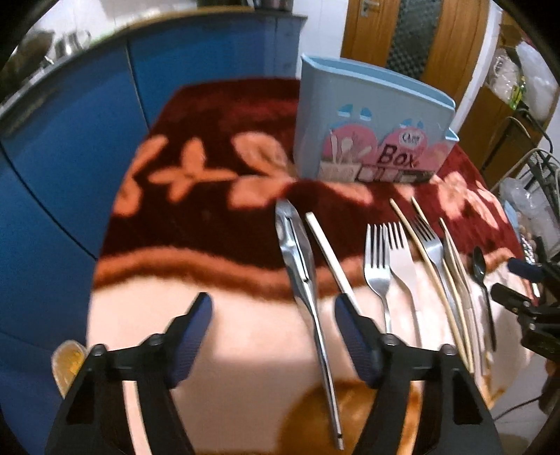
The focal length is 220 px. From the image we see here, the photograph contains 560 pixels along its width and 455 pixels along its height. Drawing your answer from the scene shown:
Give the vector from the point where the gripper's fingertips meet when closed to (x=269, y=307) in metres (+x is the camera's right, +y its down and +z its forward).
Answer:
(-0.004, 0.011, 0.009)

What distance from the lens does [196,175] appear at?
8.62 inches

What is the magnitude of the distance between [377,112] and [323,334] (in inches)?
6.81

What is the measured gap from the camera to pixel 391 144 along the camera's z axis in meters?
0.165

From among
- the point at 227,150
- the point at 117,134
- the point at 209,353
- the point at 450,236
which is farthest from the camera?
the point at 117,134

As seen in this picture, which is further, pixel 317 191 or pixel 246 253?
pixel 317 191

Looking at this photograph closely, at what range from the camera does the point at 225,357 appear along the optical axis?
0.398 feet

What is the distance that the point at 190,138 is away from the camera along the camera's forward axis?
0.763ft

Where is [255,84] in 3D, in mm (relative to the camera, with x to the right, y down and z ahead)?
(-38, -298, 337)

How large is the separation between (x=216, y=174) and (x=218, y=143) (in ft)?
0.140

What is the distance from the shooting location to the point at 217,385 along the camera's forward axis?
111 mm

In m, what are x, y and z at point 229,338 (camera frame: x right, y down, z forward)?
(-0.030, 0.064, 0.128)

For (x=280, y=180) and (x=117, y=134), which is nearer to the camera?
(x=280, y=180)

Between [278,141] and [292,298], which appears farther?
[278,141]

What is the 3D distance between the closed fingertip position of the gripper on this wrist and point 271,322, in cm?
2.0

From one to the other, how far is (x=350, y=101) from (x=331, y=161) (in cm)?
6.2

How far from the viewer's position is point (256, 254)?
0.159m

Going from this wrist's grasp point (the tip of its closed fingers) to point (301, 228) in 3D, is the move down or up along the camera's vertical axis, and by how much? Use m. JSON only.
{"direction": "up", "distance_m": 0.044}

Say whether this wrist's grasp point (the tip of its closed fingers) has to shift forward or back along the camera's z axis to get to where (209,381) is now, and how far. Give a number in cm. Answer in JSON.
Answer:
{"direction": "back", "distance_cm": 1.8}

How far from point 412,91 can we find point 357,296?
0.171 meters

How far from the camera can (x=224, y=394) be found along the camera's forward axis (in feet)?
0.355

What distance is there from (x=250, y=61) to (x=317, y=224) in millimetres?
1005

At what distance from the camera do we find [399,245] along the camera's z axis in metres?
0.165

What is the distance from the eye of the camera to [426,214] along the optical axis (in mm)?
188

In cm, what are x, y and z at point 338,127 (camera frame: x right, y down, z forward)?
(5.1, -9.2, 15.4)

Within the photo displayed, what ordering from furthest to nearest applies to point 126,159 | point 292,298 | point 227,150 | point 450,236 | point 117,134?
point 126,159, point 117,134, point 227,150, point 450,236, point 292,298

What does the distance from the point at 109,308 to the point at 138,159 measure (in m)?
0.182
